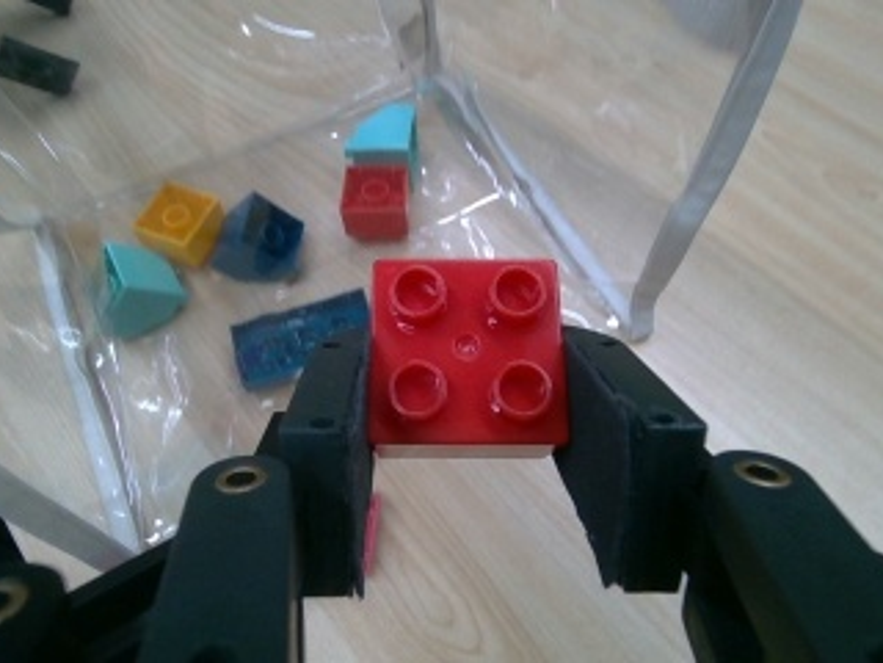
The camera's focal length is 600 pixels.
Toward the red four-stud brick seen at (464, 357), the light blue brick seen at (384, 133) must move in the image in this vertical direction: down.
The red four-stud brick seen at (464, 357), compared to the teal brick seen at (136, 288), appears on the right side in the image.
Horizontal move in the image needed to bring the dark blue brick seen at (260, 236) to the red four-stud brick seen at (464, 357): right.
Vertical direction in the photo, the light blue brick seen at (384, 133) to the dark blue brick seen at (260, 236): down.
